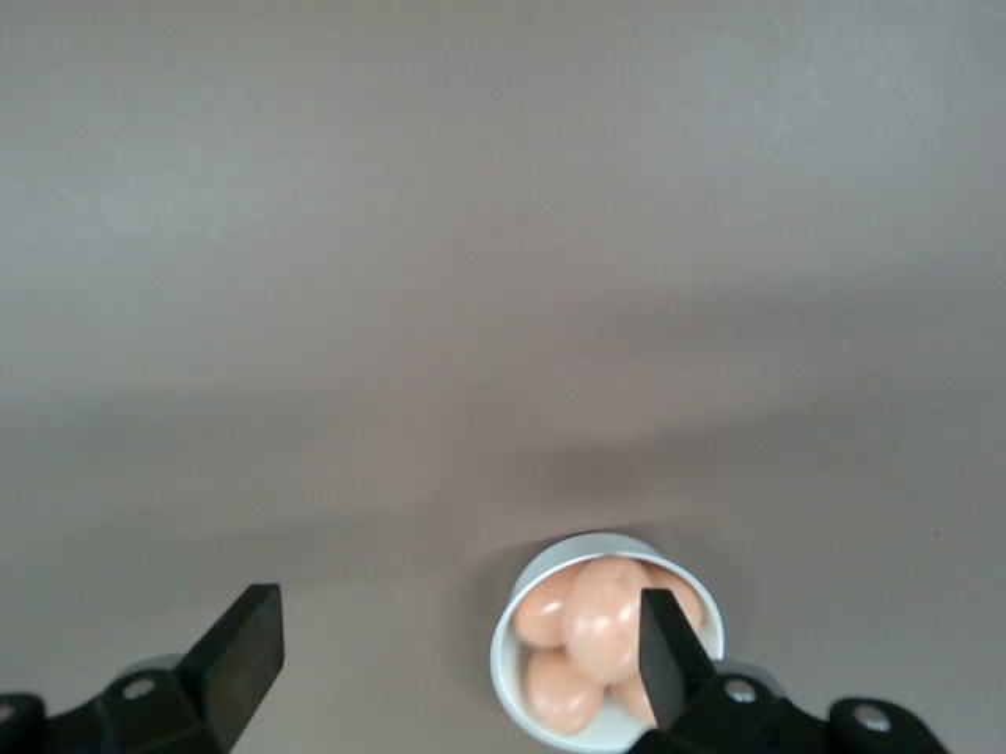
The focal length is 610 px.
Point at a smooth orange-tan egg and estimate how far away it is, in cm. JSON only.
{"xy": [563, 698], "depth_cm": 31.9}
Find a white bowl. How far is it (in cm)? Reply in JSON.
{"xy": [613, 731], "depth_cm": 34.0}
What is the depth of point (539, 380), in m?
0.325
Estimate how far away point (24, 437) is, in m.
0.323
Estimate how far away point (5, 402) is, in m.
0.318
